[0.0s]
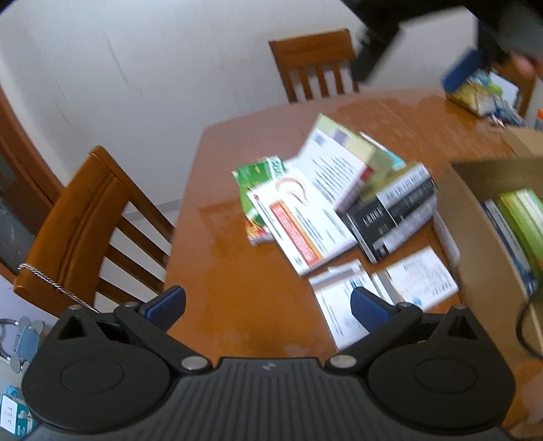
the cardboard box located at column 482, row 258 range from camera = 6.8 in
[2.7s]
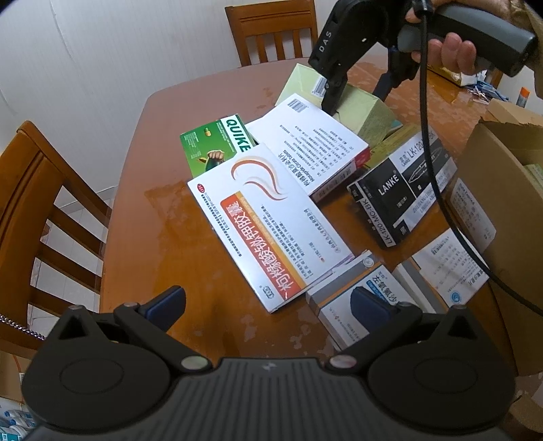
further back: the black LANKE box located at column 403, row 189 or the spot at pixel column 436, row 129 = the spot at pixel column 436, row 129
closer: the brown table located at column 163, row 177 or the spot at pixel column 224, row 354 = the spot at pixel column 224, row 354
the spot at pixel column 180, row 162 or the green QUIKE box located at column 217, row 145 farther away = the spot at pixel column 180, row 162
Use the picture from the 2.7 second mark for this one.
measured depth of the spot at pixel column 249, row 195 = 8.2 in
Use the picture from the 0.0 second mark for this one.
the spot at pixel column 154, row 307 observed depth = 3.9 in
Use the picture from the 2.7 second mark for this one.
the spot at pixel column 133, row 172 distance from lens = 11.9 in
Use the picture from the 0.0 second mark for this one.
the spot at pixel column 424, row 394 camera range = 1.6 in
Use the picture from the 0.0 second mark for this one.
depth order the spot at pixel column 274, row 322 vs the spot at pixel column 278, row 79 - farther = the spot at pixel column 278, row 79
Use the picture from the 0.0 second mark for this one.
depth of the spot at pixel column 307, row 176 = 12.3 in
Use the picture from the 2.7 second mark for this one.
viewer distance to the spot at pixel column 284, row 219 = 7.8 in
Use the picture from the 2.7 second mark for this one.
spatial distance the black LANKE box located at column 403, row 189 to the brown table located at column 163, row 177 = 10.4 in
